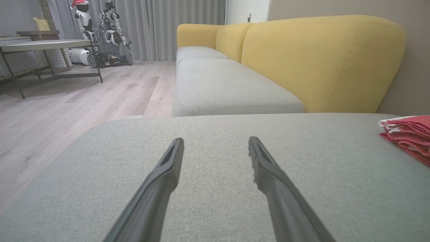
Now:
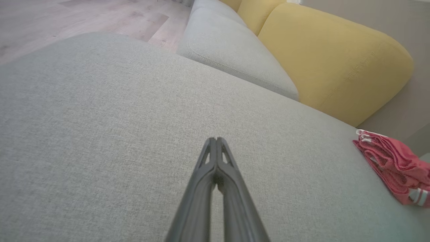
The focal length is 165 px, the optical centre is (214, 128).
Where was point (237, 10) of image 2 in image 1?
[215, 47]
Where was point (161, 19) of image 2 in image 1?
[153, 81]
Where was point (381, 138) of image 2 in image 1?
[409, 124]
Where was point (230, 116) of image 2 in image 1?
[237, 169]
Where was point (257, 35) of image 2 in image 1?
[240, 61]
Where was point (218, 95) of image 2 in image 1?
[218, 148]
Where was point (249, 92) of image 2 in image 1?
[249, 129]
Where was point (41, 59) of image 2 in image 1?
[47, 181]
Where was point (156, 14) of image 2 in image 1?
[148, 79]
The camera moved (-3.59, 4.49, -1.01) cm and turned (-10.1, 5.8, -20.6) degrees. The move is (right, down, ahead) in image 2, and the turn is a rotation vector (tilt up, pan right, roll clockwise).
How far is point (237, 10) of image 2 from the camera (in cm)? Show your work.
In image 1: (215, 47)
Lens distortion: small
Corrected for the turn = (215, 47) rotated by (10.1, -5.8, 20.6) degrees = (235, 11)
Shift in x = 235 - 237 = -2 px, too small to triangulate
Depth by eye ~ 238.1 cm
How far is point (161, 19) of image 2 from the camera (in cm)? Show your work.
In image 1: (153, 81)
Lens distortion: small
Corrected for the turn = (153, 81) rotated by (10.1, -5.8, 20.6) degrees = (157, 21)
Shift in x = 157 - 161 = -4 px, too small to triangulate
Depth by eye ~ 183.5 cm
